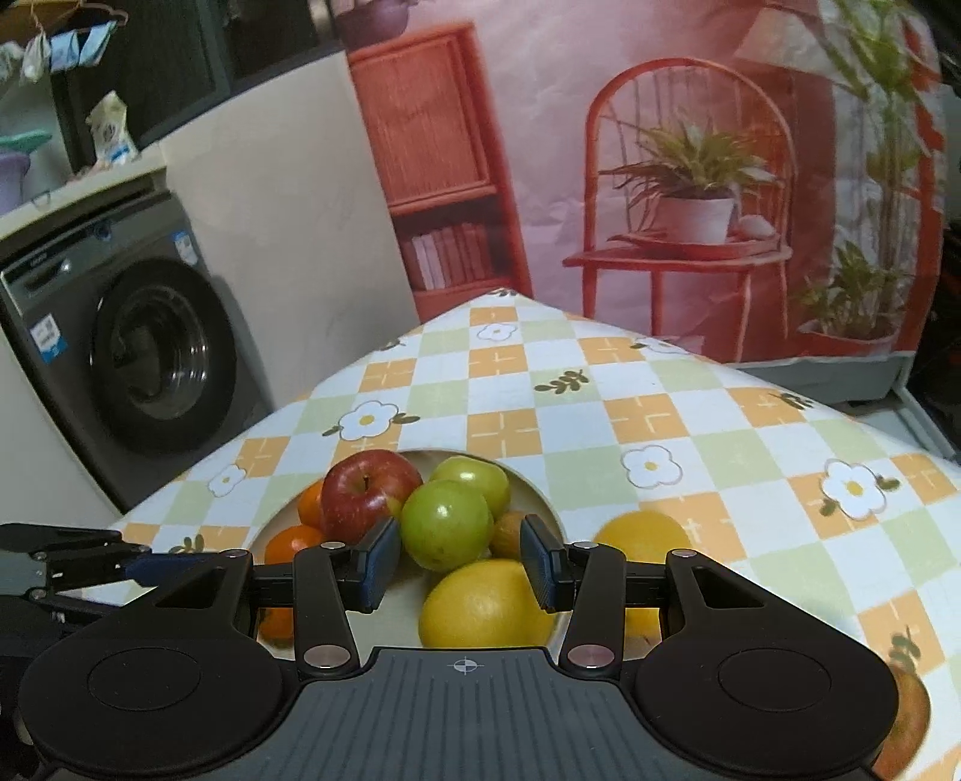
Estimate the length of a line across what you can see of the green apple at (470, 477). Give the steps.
Actual size ≈ 4.3 cm
Opposite edges: (443, 461), (509, 499)
Size in the image = √((509 − 443)² + (499 − 461)²) = 76 px
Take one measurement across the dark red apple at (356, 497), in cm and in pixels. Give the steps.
Actual size ≈ 5.7 cm
Opposite edges: (323, 516), (413, 466)
Size in the image = √((413 − 323)² + (516 − 466)²) = 103 px
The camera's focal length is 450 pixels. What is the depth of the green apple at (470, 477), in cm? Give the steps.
Depth = focal length × actual size ÷ size in the image = 450 × 4.3 ÷ 76 = 25.5 cm
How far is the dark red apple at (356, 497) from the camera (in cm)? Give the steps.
Depth = focal length × actual size ÷ size in the image = 450 × 5.7 ÷ 103 = 24.9 cm
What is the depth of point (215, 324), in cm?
105.3
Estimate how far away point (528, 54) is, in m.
0.51
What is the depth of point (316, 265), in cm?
107.1
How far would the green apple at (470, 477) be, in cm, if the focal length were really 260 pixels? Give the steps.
Depth = focal length × actual size ÷ size in the image = 260 × 4.3 ÷ 76 = 14.7 cm
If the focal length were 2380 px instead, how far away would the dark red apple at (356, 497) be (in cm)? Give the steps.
Depth = focal length × actual size ÷ size in the image = 2380 × 5.7 ÷ 103 = 131.7 cm
